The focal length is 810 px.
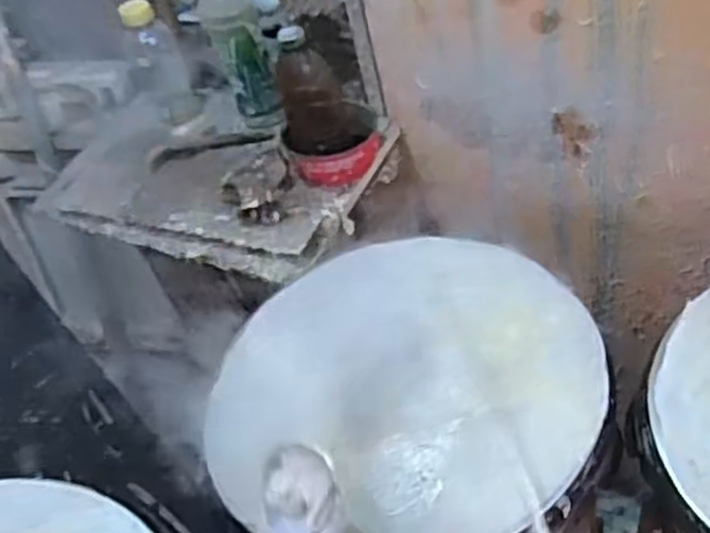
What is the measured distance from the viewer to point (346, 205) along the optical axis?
110.0cm

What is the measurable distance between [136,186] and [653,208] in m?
0.711

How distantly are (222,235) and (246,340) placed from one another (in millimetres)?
286

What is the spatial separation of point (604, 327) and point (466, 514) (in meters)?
0.701

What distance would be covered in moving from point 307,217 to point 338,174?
2.68 inches

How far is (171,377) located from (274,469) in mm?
1240

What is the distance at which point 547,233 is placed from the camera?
3.995 ft

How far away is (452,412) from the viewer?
0.767m

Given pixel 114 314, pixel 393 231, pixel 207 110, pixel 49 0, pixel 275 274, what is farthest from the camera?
pixel 114 314

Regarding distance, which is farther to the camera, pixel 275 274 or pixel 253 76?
pixel 253 76

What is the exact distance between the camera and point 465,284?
0.837 m

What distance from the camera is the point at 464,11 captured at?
102.2cm

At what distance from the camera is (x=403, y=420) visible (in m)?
0.775

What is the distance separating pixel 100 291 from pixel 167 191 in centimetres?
67.5

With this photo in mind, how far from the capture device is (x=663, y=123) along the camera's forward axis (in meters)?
0.958

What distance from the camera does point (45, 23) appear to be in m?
1.587

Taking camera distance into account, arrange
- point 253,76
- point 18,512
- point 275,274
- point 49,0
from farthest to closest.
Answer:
point 49,0, point 253,76, point 275,274, point 18,512

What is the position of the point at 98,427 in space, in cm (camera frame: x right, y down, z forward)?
(-35.7, 23.2, 125.2)

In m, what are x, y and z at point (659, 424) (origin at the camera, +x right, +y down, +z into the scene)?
(0.280, 0.146, 0.710)

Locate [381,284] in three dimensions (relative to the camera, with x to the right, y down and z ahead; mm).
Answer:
(29, 18, 841)

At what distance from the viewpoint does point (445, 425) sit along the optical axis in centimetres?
75.9

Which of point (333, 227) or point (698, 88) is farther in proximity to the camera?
point (333, 227)
